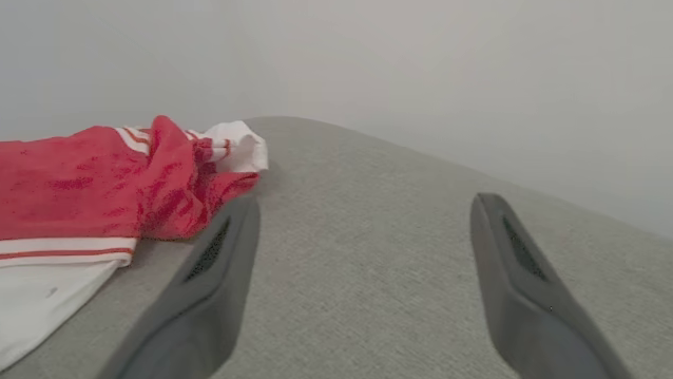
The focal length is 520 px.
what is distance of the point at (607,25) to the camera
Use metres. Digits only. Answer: 0.419
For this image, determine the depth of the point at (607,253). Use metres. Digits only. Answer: 0.321
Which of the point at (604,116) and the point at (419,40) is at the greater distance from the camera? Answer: point at (419,40)
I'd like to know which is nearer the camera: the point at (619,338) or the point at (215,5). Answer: point at (619,338)
